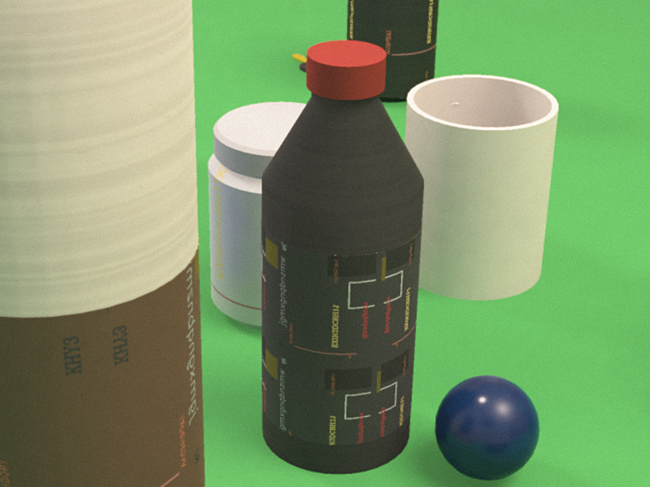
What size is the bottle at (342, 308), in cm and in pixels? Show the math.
Physical size ~ 17.8 cm
Edges: (342, 40), (342, 473)
Apparent size = 473 - 40 = 433 px
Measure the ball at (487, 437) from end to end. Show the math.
Physical size ~ 4.2 cm
Edges: (487, 375), (487, 480)
Apparent size = 480 - 375 = 105 px
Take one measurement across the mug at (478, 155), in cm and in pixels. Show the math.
Physical size ~ 12.0 cm
Edges: (469, 300), (484, 75)
Apparent size = sqrt((484 - 469)**2 + (300 - 75)**2) = 225 px
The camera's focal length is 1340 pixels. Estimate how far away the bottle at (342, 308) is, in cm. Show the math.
Depth = focal length * physical size / apparent size = 1340 * 17.8 / 433 = 55.1 cm
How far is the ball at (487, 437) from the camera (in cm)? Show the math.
Depth = focal length * physical size / apparent size = 1340 * 4.2 / 105 = 53.6 cm
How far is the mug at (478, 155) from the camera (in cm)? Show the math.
Depth = focal length * physical size / apparent size = 1340 * 12.0 / 225 = 71.5 cm
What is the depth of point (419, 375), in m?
0.622
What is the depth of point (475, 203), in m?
0.660
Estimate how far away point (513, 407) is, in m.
0.532
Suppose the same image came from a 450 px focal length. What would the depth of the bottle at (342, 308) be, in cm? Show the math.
Depth = focal length * physical size / apparent size = 450 * 17.8 / 433 = 18.5 cm
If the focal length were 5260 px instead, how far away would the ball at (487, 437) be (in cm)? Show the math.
Depth = focal length * physical size / apparent size = 5260 * 4.2 / 105 = 210.4 cm
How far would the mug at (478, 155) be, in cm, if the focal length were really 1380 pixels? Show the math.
Depth = focal length * physical size / apparent size = 1380 * 12.0 / 225 = 73.6 cm
